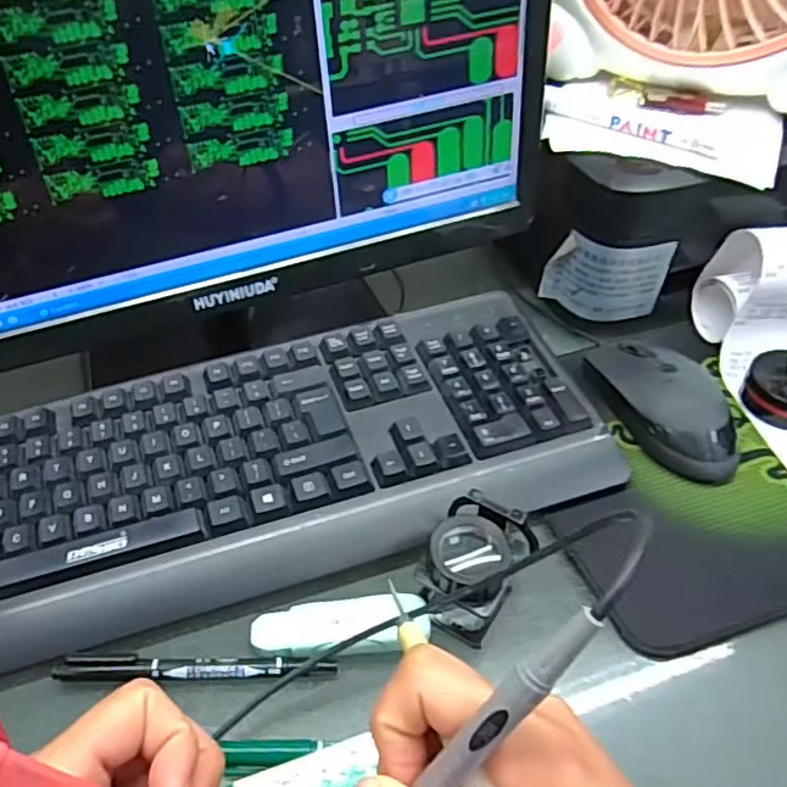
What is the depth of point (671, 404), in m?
0.403
